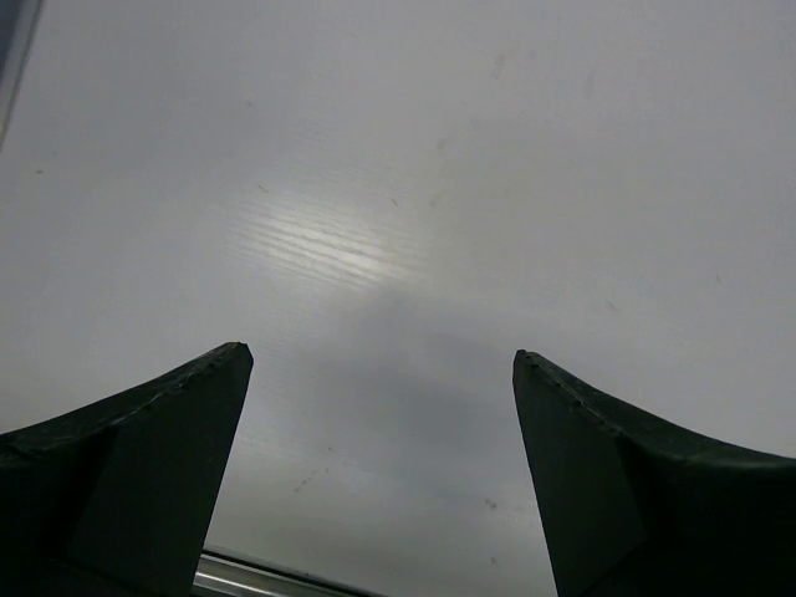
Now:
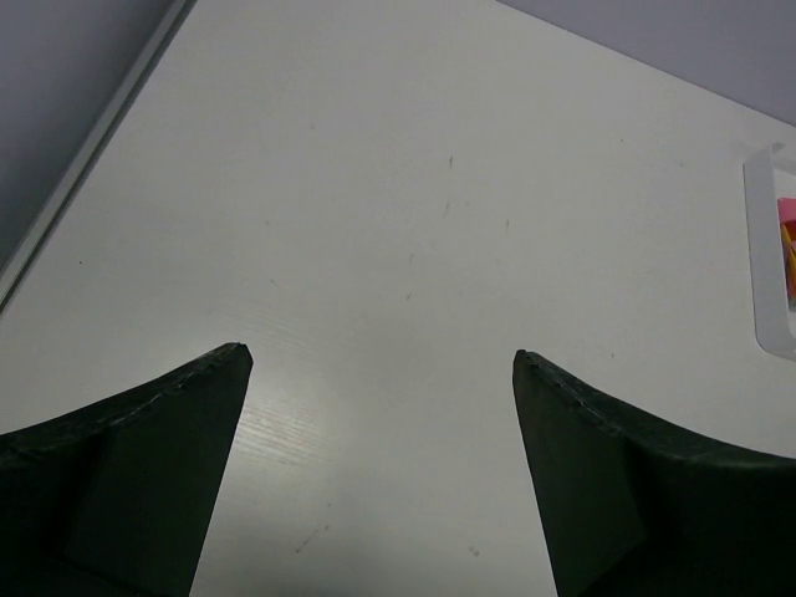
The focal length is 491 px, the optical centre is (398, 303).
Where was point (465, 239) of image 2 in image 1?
[520, 112]
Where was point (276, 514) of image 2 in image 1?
[273, 454]
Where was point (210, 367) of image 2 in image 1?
on the gripper
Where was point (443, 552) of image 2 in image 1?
[455, 503]
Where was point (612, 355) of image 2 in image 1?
[716, 278]
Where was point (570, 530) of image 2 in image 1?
on the gripper
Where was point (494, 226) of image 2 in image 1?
[566, 90]
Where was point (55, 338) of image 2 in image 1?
[30, 265]
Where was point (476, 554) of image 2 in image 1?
[494, 507]
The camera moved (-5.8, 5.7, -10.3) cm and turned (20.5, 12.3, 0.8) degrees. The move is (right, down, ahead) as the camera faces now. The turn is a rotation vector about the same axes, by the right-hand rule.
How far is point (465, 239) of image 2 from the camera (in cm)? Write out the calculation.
Match in image 1: (520, 112)
Lens distortion: small
Corrected for the turn = (520, 112) rotated by (-20.5, -12.3, -0.8) degrees = (405, 299)
Disparity in x = 405 - 465 = -60 px
Pixels from centre = 405 - 398 = 7 px
Depth = (focal length * move right - pixels from centre * move ahead) / disparity = (491 * (-5.8) - 7 * (-10.3)) / (-60) = (-2847.8 - (-72.1)) / (-60) = -2775.7 / (-60) = 46.3 cm
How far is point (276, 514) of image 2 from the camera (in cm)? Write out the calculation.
Match in image 1: (273, 454)
Lens distortion: small
Corrected for the turn = (273, 454) rotated by (-20.5, -12.3, -0.8) degrees = (112, 714)
Disparity in y = 714 - 514 = 200 px
Pixels from centre = 714 - 303 = 411 px
Depth = (focal length * move down - pixels from centre * move ahead) / disparity = (491 * 5.7 - 411 * (-10.3)) / 200 = (2798.7 - (-4233.3)) / 200 = 7032 / 200 = 35.2 cm
